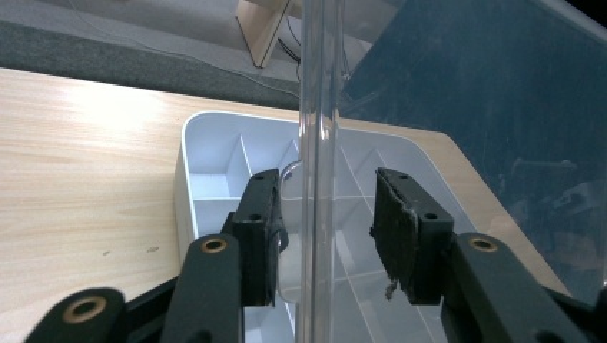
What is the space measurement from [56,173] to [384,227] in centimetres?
28.5

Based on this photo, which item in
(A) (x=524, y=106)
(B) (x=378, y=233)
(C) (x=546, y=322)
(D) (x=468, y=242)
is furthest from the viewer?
(A) (x=524, y=106)

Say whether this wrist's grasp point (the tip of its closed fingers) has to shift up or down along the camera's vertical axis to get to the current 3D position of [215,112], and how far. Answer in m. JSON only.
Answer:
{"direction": "up", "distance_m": 0.060}

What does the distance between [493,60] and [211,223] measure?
0.777ft

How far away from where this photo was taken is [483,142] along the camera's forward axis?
18.2 cm

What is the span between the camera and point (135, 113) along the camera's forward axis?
33.4cm

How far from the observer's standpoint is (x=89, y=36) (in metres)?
1.373

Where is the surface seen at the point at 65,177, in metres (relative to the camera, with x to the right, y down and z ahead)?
(-0.201, 0.005, 0.260)

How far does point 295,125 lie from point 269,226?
248 mm

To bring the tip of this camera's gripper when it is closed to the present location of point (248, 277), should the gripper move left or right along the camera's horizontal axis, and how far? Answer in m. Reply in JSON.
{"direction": "left", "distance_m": 0.023}

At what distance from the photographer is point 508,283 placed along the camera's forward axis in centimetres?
5.6

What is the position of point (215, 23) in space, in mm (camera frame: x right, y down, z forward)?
(-541, -911, 1896)

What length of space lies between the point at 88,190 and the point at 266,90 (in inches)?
59.19

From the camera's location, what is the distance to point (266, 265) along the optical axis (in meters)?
0.075

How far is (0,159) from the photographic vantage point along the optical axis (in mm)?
247

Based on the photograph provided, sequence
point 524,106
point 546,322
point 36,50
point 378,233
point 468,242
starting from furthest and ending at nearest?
1. point 36,50
2. point 524,106
3. point 378,233
4. point 468,242
5. point 546,322

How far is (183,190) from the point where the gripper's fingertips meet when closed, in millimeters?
156

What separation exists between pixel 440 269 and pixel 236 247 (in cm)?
4.9

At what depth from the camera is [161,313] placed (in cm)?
6.4

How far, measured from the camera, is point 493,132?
18.3 cm

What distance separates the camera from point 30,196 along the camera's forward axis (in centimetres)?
24.0

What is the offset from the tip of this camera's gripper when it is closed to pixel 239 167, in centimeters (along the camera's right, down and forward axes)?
(-7.1, -1.1, 18.7)

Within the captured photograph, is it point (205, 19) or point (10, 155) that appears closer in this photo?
point (10, 155)

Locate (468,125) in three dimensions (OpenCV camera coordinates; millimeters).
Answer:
(95, -27, 177)

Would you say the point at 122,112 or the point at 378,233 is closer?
the point at 378,233
